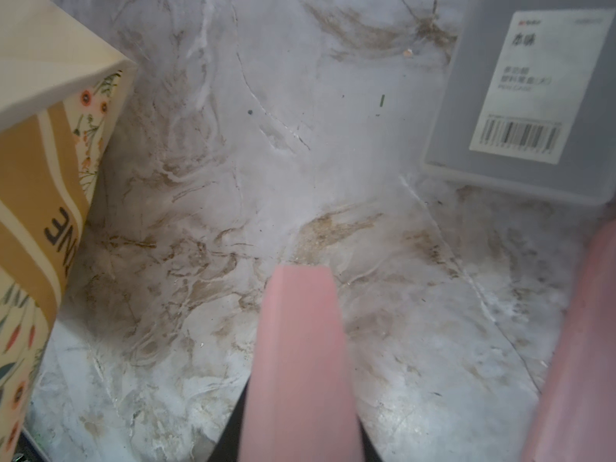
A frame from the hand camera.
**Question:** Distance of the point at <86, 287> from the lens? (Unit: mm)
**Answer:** 297 mm

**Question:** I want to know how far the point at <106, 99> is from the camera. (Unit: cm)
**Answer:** 22.3 cm

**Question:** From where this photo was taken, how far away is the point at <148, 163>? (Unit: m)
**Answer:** 0.247 m

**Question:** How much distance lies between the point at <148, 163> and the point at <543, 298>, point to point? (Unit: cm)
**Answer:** 31.0 cm

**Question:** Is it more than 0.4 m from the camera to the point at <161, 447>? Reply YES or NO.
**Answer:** NO

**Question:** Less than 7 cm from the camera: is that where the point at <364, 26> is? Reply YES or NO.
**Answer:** NO

